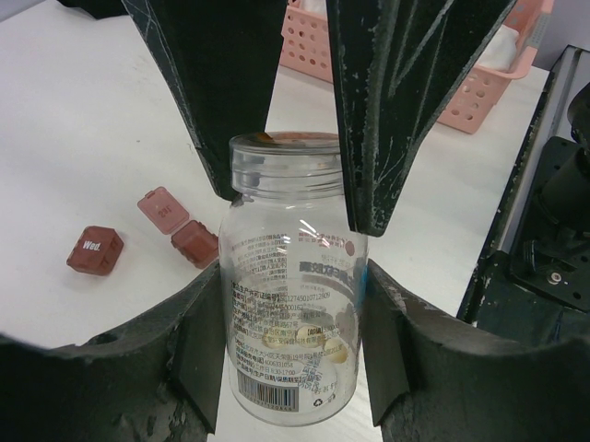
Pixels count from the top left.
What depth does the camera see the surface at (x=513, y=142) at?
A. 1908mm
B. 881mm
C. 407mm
C. 407mm
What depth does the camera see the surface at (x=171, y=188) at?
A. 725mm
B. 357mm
B. 357mm
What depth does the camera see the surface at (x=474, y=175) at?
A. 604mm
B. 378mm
B. 378mm
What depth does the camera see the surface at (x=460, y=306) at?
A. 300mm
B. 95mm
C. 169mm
A. 300mm
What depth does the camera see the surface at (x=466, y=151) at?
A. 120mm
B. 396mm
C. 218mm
B. 396mm
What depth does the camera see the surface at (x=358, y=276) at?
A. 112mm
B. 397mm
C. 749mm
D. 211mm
A. 112mm
